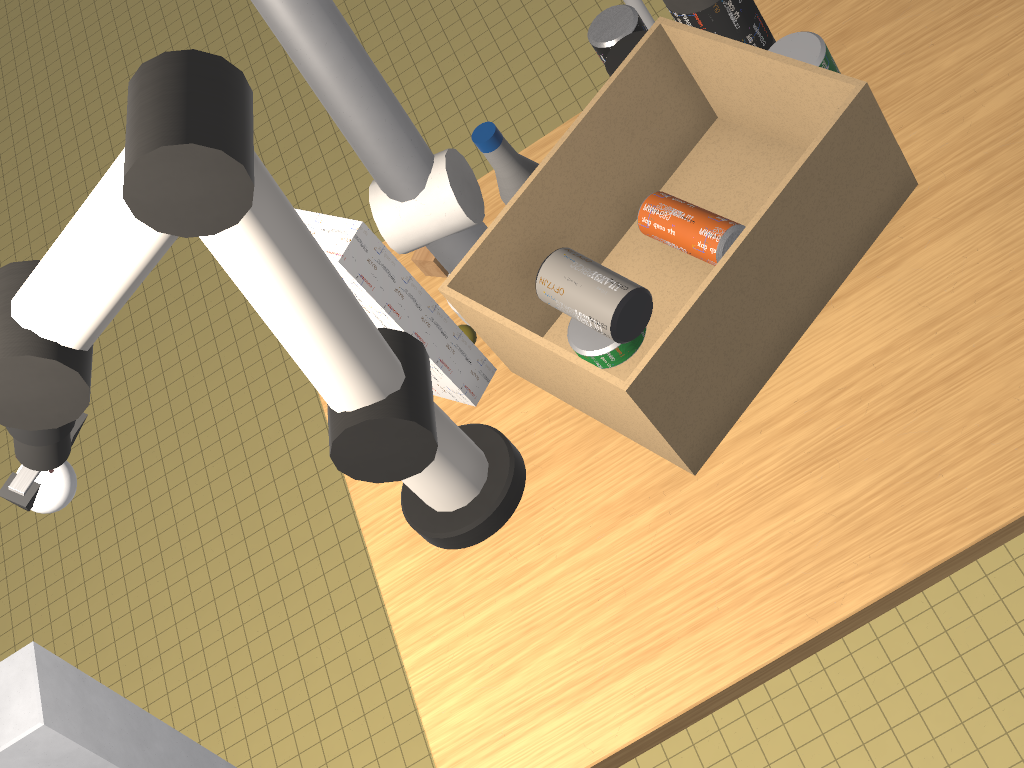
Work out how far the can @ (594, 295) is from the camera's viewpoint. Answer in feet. 6.1 feet
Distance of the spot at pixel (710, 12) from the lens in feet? 6.4 feet
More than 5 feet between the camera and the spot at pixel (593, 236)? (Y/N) Y
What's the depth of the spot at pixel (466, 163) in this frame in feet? 6.5 feet
